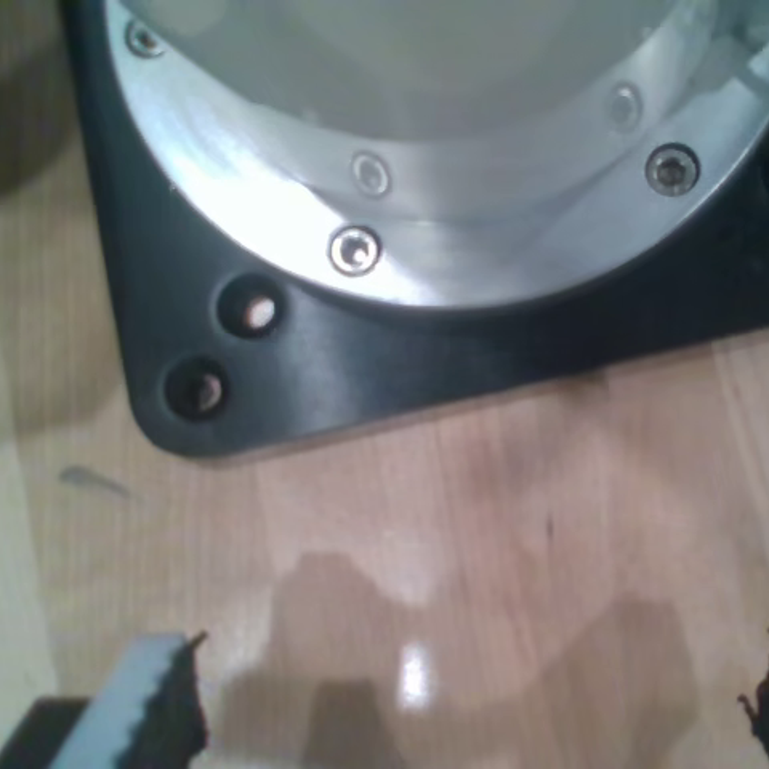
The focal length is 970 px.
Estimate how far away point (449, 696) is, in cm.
16.7
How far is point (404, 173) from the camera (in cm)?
15.5
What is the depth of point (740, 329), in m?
0.164
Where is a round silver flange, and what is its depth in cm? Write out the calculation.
Location: (476, 193)
Edge pixels: (152, 154), (748, 154)
Size in the image = 748 − 152 = 596 px
Physical size ≈ 9.9 cm
Distance from the camera = focal length × physical size ÷ size in the image = 970 × 9.9 ÷ 596 = 16.1 cm
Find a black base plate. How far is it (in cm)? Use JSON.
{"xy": [523, 343], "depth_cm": 16.7}
